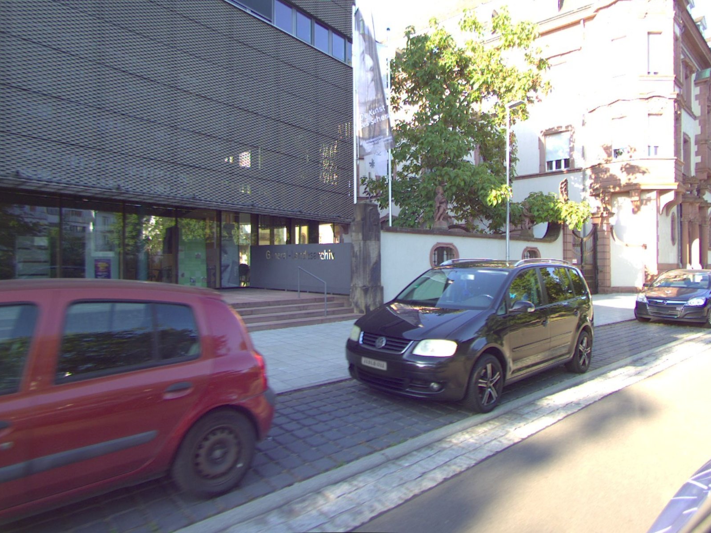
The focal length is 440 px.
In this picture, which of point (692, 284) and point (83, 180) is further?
point (692, 284)

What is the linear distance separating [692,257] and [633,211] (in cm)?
591

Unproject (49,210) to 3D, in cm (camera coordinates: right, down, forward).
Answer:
(-1410, -247, 2002)

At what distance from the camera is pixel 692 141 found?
28083 millimetres

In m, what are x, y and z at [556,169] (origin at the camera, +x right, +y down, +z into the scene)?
(11.73, -5.48, 25.94)

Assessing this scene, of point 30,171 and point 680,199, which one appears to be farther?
point 680,199

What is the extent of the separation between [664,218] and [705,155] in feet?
31.3

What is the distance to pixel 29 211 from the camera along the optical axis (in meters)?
19.4

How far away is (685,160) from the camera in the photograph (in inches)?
934

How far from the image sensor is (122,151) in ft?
41.1

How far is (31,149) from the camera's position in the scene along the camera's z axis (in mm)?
10233

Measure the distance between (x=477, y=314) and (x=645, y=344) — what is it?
5893mm

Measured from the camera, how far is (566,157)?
26.0 metres

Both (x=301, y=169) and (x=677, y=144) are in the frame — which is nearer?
(x=301, y=169)

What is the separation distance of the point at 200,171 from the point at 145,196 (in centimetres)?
227

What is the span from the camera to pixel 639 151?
22.9m

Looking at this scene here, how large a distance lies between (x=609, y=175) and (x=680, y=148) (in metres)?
4.05

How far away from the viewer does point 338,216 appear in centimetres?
1691

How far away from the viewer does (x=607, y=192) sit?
74.7 feet

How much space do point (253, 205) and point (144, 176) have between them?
3.13 meters

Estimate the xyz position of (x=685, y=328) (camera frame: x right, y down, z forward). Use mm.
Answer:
(8057, 1449, 10961)

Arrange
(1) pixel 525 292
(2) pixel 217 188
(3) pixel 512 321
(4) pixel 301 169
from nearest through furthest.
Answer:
(3) pixel 512 321, (1) pixel 525 292, (2) pixel 217 188, (4) pixel 301 169

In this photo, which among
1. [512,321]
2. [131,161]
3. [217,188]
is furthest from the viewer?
[217,188]
